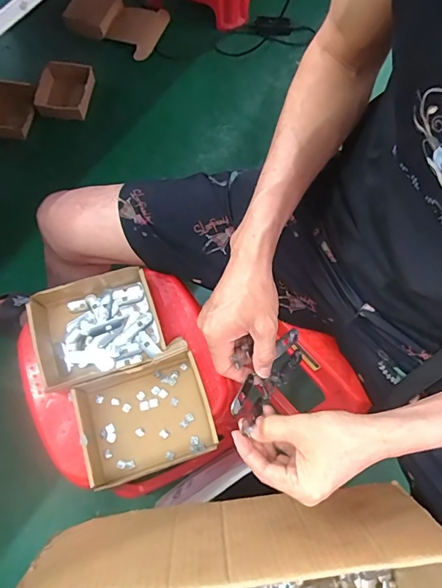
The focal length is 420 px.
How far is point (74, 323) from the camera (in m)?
0.575
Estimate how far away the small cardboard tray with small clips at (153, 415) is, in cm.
56.8
